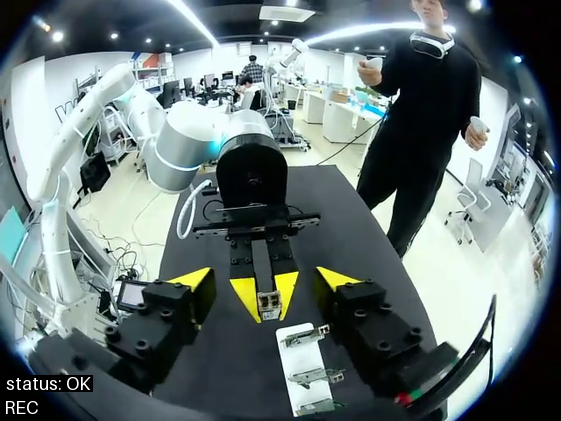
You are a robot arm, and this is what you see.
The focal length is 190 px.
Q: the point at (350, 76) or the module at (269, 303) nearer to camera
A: The module at (269, 303).
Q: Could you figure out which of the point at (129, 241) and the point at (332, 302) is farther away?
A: The point at (129, 241).
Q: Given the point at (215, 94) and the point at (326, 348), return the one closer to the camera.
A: The point at (326, 348).
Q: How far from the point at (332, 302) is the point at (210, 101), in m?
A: 2.57 meters.
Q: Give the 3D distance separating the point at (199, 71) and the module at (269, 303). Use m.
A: 6.29 meters.
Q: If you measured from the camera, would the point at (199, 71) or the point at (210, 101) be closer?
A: The point at (210, 101).
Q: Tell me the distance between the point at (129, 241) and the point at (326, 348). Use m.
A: 1.80 meters.
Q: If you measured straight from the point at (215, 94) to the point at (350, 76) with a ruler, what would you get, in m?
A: 5.50 meters.
